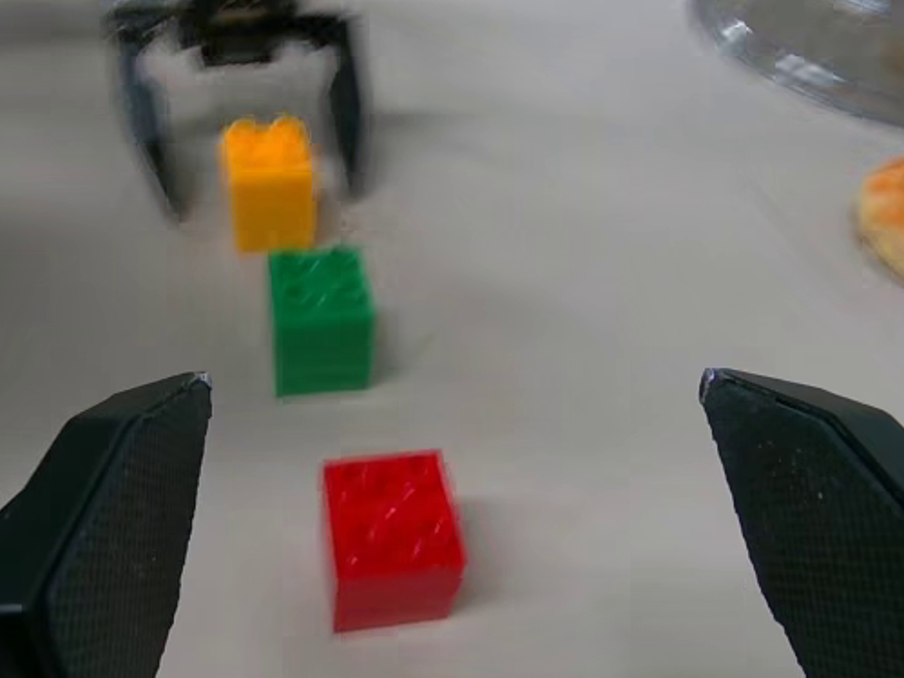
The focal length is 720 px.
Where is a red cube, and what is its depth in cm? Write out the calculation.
Pixel: (392, 521)
Edge pixels: (385, 457), (402, 623)
Size in the image = √((402 − 385)² + (623 − 457)²) = 167 px
Physical size ≈ 4.0 cm
Depth = focal length × physical size / size in the image = 720 × 4.0 / 167 = 17.2 cm
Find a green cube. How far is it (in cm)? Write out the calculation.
Pixel: (319, 290)
Edge pixels: (319, 252), (327, 389)
Size in the image = √((327 − 319)² + (389 − 252)²) = 137 px
Physical size ≈ 4.2 cm
Depth = focal length × physical size / size in the image = 720 × 4.2 / 137 = 22.1 cm
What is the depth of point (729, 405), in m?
0.094
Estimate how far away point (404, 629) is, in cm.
17.4
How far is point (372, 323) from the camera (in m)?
0.208
